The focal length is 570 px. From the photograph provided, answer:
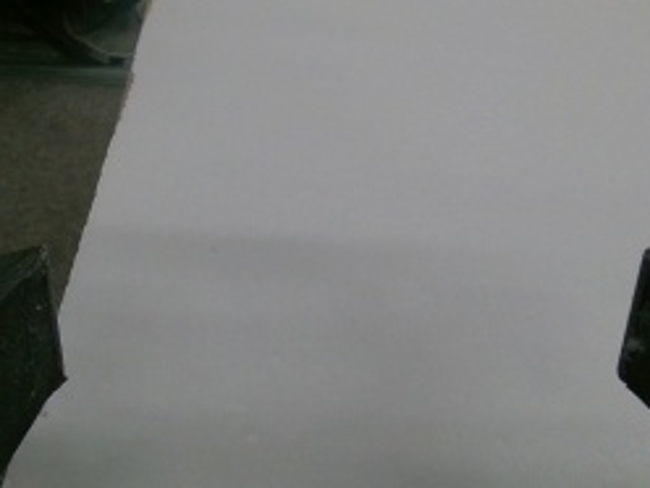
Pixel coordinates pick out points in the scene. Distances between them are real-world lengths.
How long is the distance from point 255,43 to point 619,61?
0.511 ft

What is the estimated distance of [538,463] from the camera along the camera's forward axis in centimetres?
13.7

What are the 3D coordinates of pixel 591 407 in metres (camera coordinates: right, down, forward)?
(0.067, 0.041, 0.148)

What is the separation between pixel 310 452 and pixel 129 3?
137.1 cm

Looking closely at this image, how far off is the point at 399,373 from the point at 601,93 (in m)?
0.159

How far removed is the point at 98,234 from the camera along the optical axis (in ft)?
0.541

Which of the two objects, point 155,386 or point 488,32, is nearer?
point 155,386

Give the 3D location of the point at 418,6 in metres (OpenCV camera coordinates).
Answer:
(0.042, -0.109, 0.268)

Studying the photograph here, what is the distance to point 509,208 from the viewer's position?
0.623ft

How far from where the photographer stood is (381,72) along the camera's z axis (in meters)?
0.232

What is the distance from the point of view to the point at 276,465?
12.9cm

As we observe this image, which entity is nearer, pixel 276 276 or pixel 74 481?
pixel 74 481

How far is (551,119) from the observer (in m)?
0.223

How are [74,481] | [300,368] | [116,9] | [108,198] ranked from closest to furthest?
[74,481]
[300,368]
[108,198]
[116,9]

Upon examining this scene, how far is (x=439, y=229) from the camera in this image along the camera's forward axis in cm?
18.1

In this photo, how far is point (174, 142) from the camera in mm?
193

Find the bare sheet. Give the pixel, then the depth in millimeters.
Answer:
(457, 140), 209 millimeters

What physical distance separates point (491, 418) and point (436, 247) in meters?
0.054
